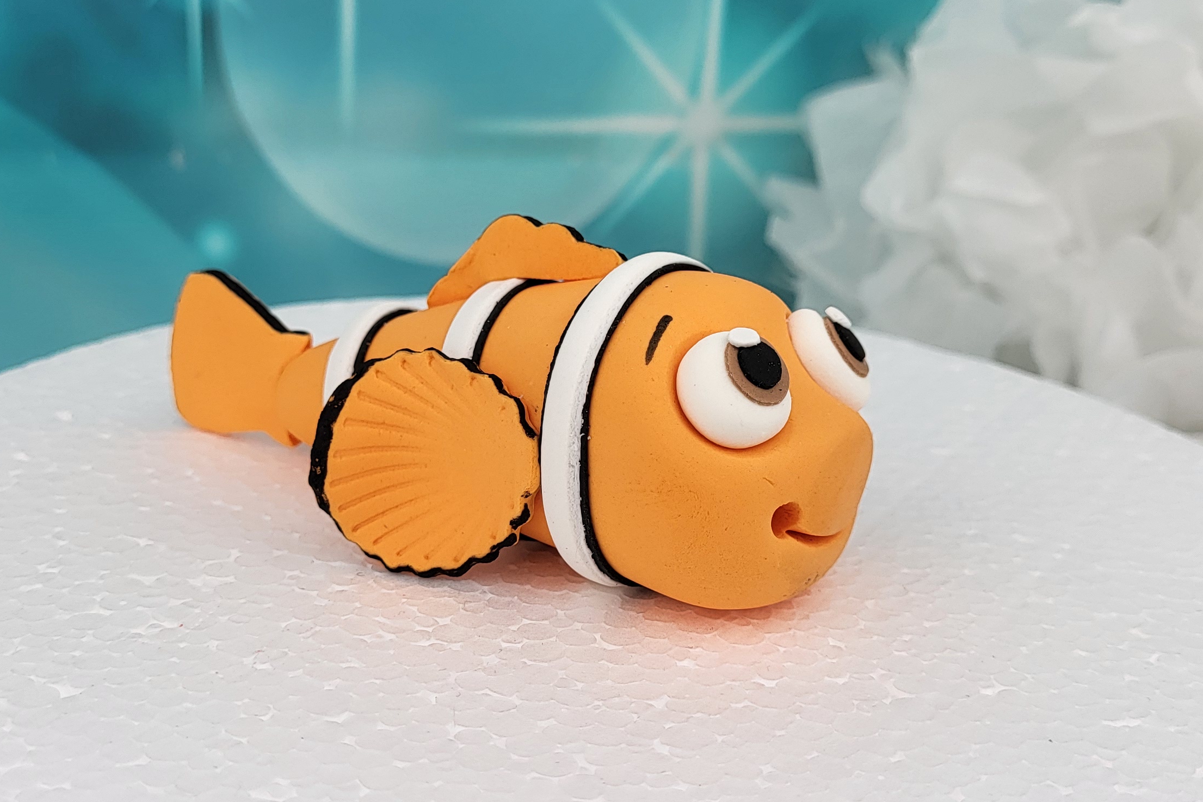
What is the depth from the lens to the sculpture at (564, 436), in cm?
20.0
